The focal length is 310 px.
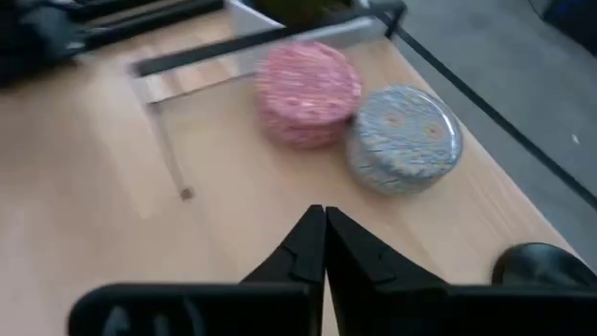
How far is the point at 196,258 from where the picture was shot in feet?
0.970

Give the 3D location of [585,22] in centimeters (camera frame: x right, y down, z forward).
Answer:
(179.0, -90.9, 193.2)

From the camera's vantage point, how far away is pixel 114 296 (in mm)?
34

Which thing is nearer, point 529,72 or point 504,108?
point 504,108

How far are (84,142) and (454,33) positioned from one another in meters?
2.079

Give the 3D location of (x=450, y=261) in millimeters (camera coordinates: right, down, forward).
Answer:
(87, 53, 177)

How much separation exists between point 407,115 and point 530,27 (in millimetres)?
2510

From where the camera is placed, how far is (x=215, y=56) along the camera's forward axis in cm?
18.8

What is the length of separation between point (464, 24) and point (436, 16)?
18.7cm

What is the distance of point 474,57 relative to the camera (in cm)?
178.9

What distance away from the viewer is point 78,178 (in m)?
0.314

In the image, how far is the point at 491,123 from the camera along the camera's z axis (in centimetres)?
157.0

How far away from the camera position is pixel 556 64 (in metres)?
1.871

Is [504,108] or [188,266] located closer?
[188,266]

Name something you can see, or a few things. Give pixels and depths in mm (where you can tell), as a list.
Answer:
- grey tin (404, 137)
- pink tin (307, 91): 171 mm

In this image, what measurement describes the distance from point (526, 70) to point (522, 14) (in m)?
0.552

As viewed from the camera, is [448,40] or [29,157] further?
[448,40]

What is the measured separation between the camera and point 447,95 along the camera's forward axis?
161.3 centimetres
